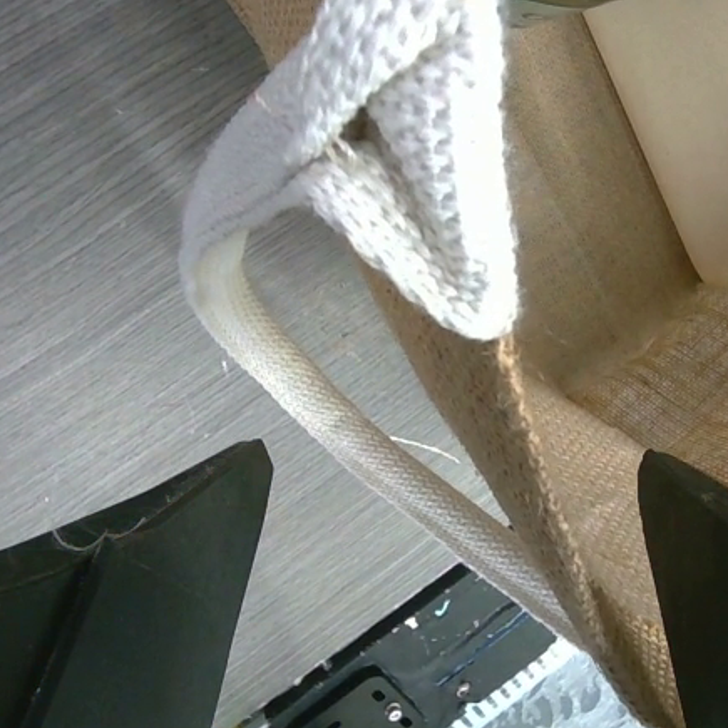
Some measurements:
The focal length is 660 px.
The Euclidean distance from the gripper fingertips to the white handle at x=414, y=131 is 0.104 m.
